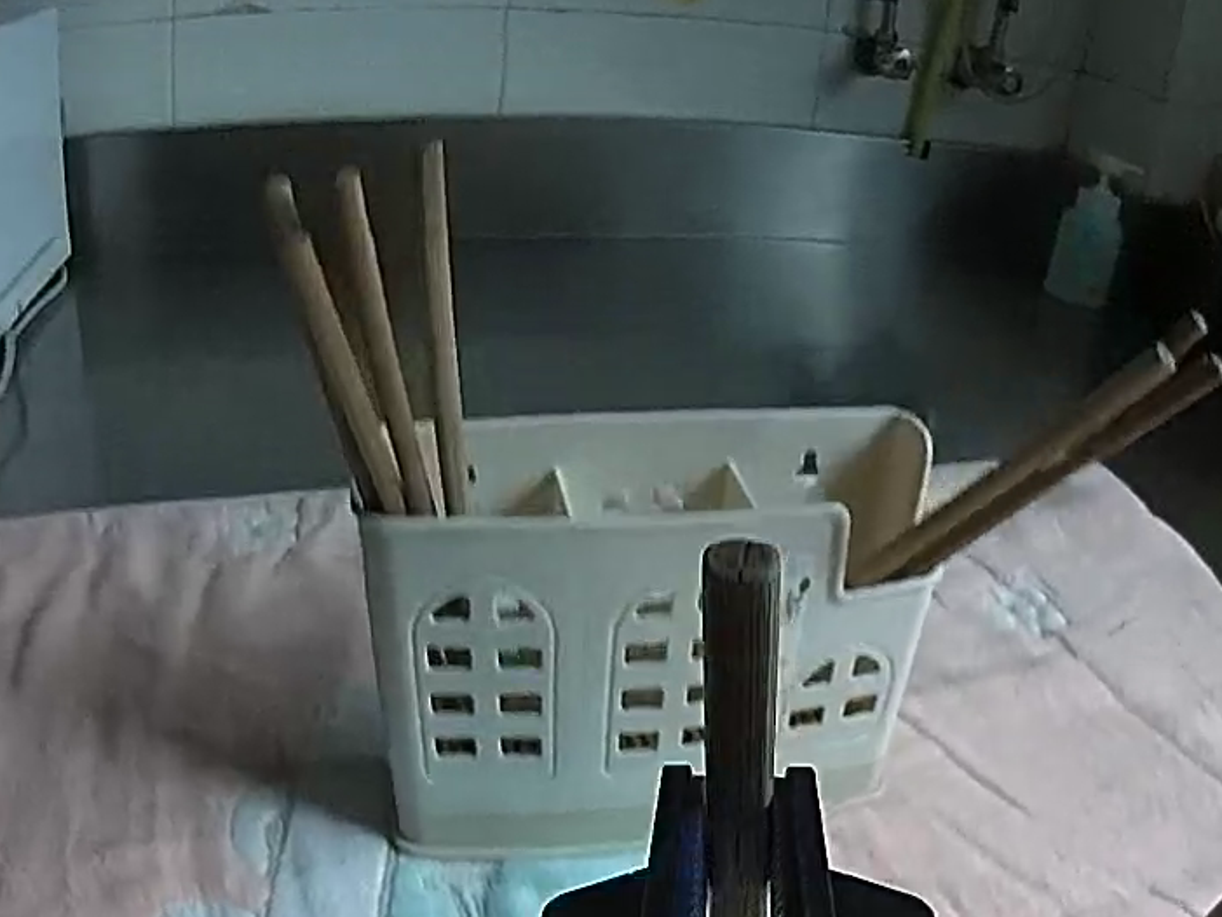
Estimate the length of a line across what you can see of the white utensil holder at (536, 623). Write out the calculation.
Actual size ≈ 18.8 cm
Edges: (373, 642), (923, 621)
Size in the image = sqrt((923 - 373)^2 + (642 - 621)^2) = 550 px
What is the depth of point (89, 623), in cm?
43.8
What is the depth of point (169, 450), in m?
0.600
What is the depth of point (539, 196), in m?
1.039
